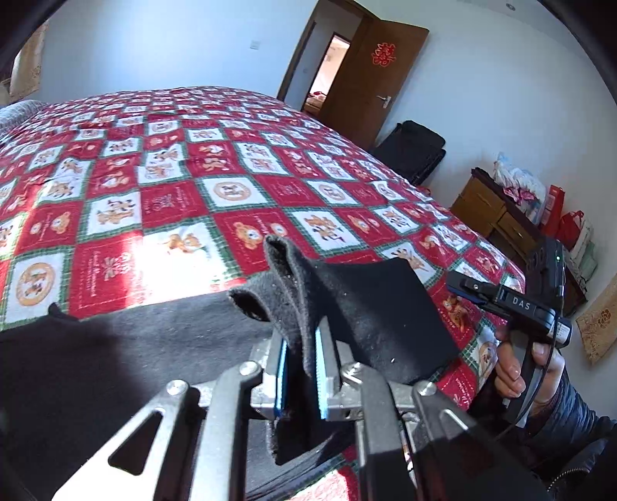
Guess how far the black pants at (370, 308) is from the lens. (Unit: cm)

That's 18.9cm.

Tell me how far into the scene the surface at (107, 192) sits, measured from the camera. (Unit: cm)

Roughly 23.2cm.

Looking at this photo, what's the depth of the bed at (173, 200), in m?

Roughly 0.265m.

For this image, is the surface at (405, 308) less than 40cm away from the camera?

Yes

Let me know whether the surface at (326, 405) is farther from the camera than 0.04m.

Yes

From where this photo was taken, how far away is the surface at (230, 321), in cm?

Roughly 16.8cm.

